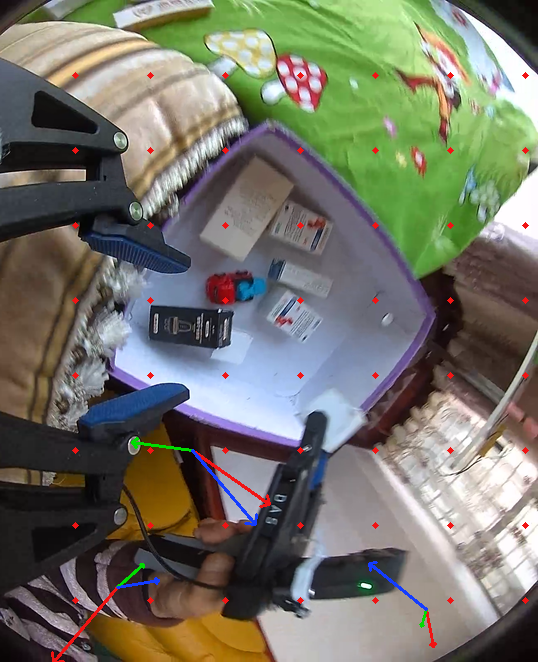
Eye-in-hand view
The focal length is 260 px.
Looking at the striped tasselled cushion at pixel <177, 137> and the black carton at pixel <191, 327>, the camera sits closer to the striped tasselled cushion.
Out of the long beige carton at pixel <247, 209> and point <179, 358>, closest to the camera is the long beige carton at pixel <247, 209>.
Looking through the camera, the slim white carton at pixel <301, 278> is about 29.1 cm away.
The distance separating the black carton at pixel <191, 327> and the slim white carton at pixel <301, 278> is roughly 13.7 cm.
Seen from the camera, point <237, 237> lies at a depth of 23.3 cm.
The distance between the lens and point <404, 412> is 137.3 cm.
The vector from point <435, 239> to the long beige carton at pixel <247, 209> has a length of 22.2 cm.
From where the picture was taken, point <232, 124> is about 14.0 cm away.
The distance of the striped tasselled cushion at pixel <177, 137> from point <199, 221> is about 14.0 cm.
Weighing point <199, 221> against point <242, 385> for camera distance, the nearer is point <199, 221>.
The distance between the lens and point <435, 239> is 23.2 cm.
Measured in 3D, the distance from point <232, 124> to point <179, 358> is 25.9 cm.
